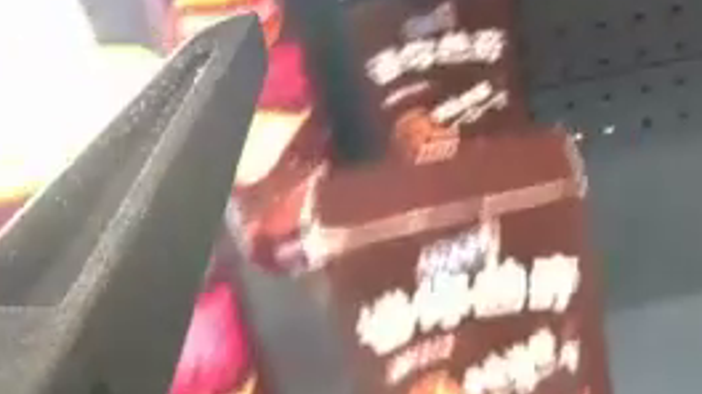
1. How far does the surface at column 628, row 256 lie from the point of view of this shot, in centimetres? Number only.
46.7
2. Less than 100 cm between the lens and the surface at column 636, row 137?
Yes
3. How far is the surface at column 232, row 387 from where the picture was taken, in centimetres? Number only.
32.2
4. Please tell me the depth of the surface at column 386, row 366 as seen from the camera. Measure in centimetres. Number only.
31.2
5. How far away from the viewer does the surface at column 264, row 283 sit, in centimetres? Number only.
52.9
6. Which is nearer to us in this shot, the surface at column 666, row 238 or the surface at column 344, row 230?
surface at column 344, row 230
